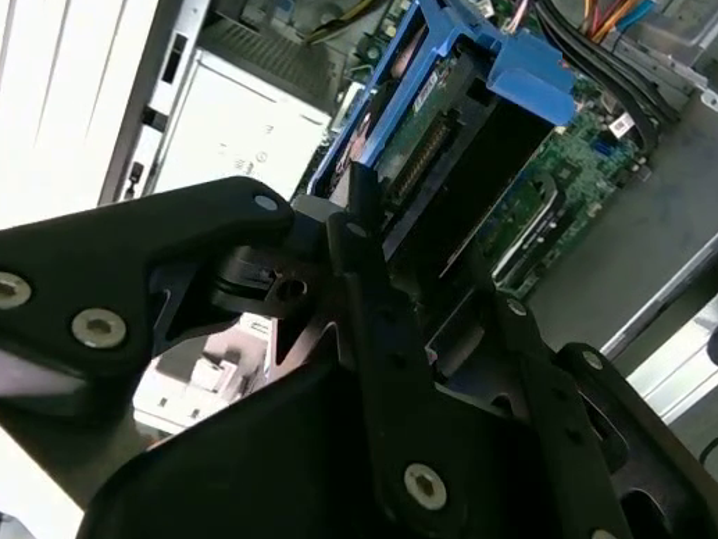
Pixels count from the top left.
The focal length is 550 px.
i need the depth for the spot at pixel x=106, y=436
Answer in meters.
0.069 m
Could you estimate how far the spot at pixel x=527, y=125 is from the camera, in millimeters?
120 mm
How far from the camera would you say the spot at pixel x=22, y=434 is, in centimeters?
6.5 cm
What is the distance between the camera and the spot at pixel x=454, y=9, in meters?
0.150 m
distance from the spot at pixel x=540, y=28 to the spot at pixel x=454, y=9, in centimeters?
24.2 cm
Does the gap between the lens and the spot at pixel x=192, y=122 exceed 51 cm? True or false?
False
